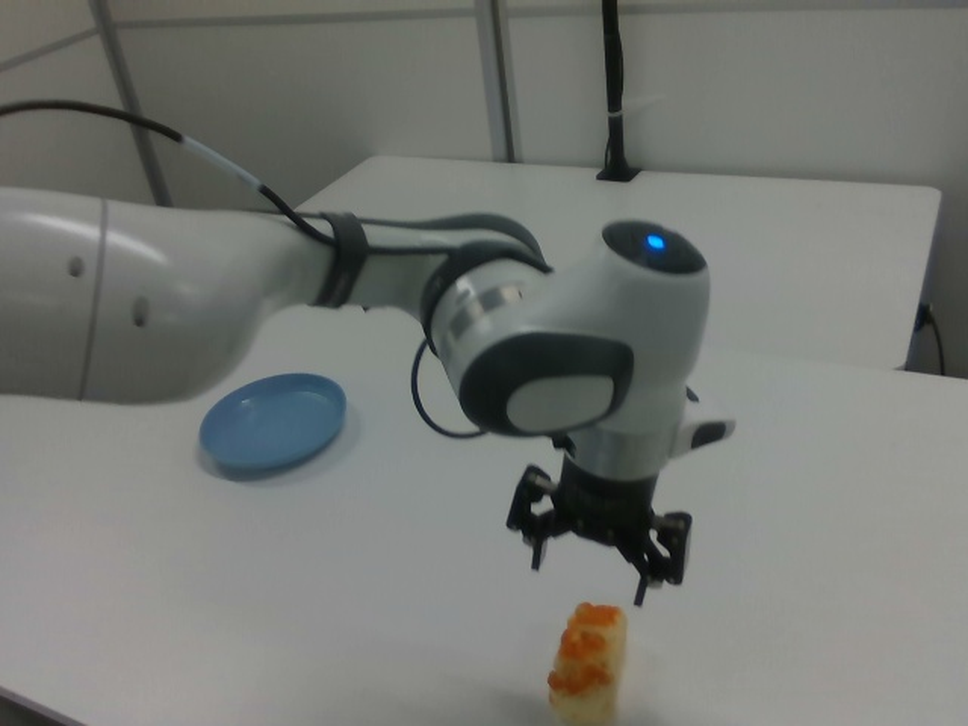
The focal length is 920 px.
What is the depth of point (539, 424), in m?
0.58
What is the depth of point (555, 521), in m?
0.77
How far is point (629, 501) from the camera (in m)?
0.69
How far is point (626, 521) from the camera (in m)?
0.70
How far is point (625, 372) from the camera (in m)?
0.58
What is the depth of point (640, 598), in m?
0.77
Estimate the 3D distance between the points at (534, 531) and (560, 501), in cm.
4.8
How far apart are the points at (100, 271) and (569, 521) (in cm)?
42.3
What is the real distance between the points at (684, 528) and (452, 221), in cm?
30.0
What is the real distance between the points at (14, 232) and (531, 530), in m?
0.48
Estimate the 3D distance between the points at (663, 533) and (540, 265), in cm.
24.7
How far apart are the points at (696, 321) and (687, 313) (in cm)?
1.4
